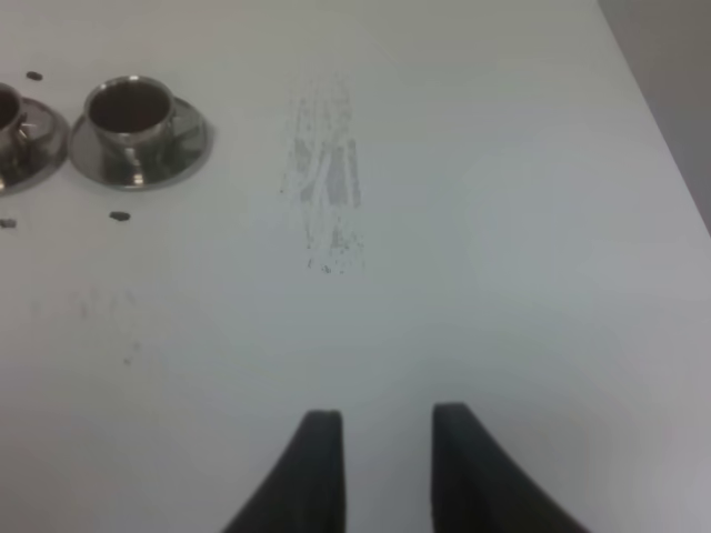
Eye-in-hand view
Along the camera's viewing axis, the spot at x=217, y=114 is 51 cm out.
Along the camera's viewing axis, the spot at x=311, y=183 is 47 cm out.
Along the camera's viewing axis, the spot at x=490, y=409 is 38 cm out.
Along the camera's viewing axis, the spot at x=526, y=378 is 39 cm out.
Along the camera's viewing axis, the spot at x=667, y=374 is 40 cm out.
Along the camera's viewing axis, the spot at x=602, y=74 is 56 cm out.
